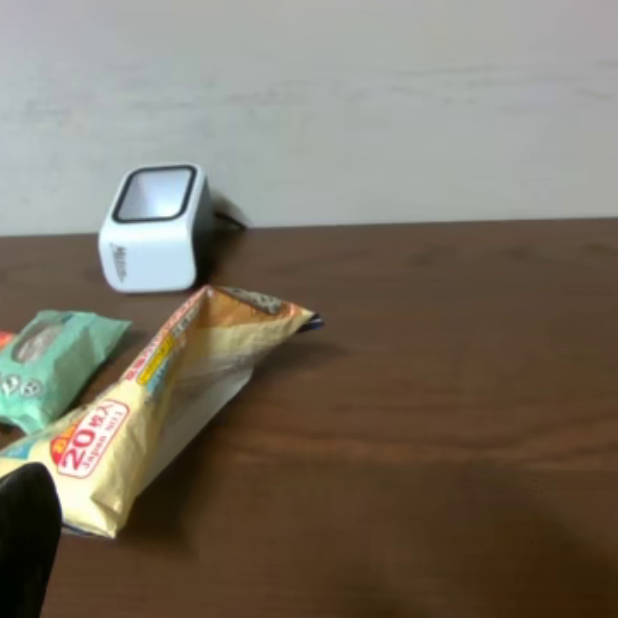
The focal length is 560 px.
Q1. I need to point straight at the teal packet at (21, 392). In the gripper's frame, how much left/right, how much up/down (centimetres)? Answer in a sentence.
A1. The sideways and vertical offset from the gripper's axis to the teal packet at (21, 392) is 20.0 centimetres to the left and 12.7 centimetres down.

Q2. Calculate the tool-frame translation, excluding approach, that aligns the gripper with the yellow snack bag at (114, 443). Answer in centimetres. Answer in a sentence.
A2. Move 9.8 centimetres to the left and 8.8 centimetres down.

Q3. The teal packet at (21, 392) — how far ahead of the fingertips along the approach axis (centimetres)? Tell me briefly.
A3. Around 22.8 centimetres forward.

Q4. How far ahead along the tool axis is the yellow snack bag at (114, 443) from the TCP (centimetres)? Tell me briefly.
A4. The yellow snack bag at (114, 443): 12.8 centimetres.

